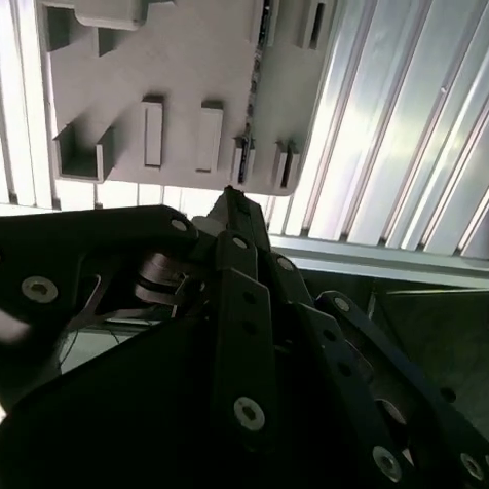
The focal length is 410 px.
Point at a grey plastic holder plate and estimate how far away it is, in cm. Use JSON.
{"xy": [149, 79], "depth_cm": 31.5}
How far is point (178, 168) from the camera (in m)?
0.353
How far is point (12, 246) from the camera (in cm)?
8.0
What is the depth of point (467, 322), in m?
1.322
